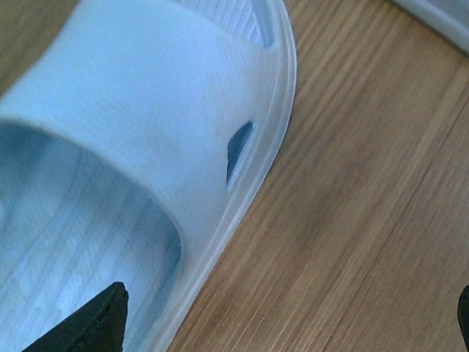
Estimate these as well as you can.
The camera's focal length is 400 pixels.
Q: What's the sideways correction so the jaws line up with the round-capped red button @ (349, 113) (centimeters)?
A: I can't tell, because I don't see any round-capped red button.
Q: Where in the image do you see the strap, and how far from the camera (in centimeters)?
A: (130, 92), 12.7 centimetres
